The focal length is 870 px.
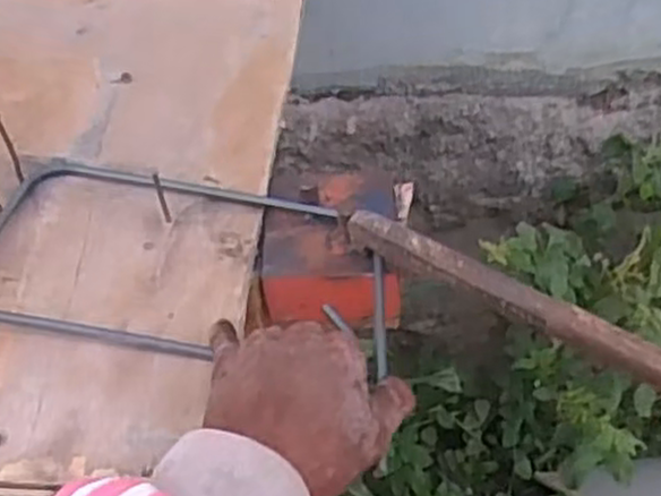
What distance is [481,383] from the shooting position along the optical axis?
2.03 metres

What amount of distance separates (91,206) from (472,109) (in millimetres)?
1138

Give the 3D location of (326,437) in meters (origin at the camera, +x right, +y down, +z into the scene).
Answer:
(-0.002, 0.087, 0.403)

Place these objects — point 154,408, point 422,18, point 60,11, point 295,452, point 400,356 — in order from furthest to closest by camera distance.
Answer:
point 400,356
point 422,18
point 60,11
point 154,408
point 295,452

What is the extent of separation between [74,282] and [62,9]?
0.33 meters

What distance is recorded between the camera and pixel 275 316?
58.8 cm

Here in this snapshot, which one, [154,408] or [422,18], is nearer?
[154,408]

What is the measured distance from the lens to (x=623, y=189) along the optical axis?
5.425 feet

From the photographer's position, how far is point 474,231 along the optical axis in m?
1.75

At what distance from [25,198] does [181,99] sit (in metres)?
0.15

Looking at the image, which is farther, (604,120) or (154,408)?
(604,120)

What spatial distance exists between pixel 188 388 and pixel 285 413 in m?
0.13

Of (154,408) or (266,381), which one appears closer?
(266,381)

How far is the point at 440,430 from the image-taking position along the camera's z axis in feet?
6.58

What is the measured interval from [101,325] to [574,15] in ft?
4.09

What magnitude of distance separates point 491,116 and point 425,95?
133mm

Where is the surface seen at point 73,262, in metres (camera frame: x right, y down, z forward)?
(-0.169, 0.009, 0.579)

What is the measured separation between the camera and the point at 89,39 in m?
0.75

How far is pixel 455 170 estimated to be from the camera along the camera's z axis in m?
1.69

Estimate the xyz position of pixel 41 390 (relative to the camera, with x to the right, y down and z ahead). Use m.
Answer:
(-0.167, 0.082, 0.512)

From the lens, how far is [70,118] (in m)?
0.68

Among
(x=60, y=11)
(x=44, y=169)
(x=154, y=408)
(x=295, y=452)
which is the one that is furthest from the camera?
(x=60, y=11)

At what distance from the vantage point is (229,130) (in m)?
0.67
